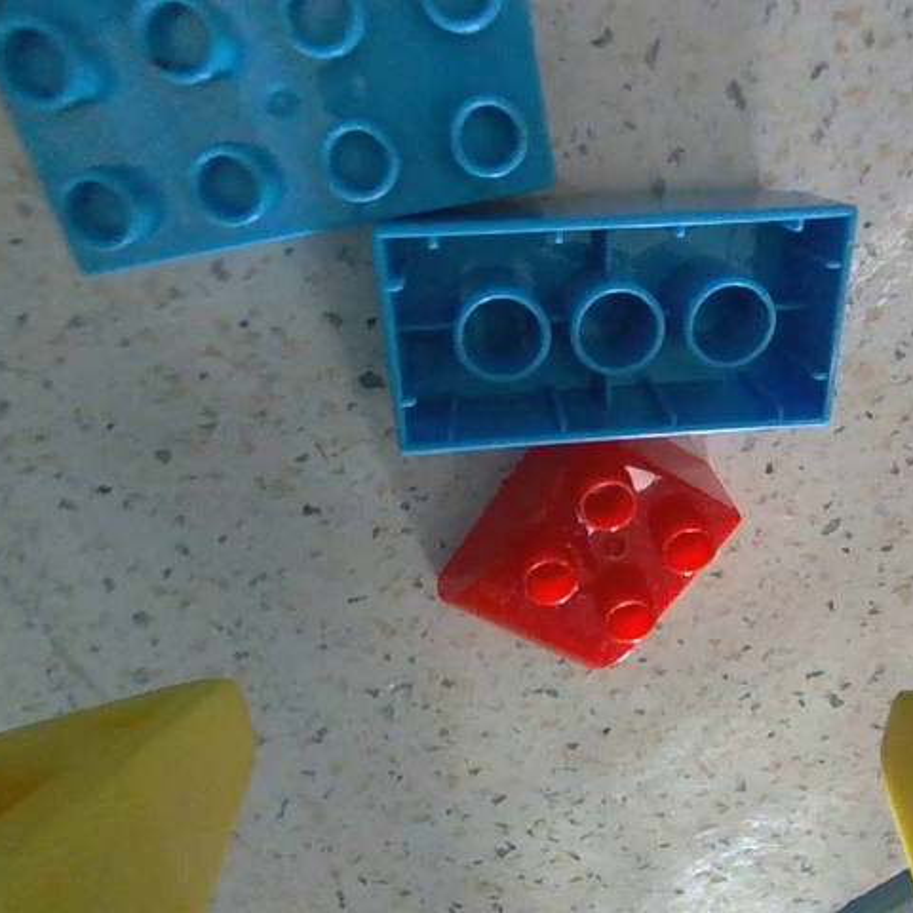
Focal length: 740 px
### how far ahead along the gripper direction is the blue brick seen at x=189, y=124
28 mm

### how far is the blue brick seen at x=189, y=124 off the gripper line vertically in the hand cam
68 mm up

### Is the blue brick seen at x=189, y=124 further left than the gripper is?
yes

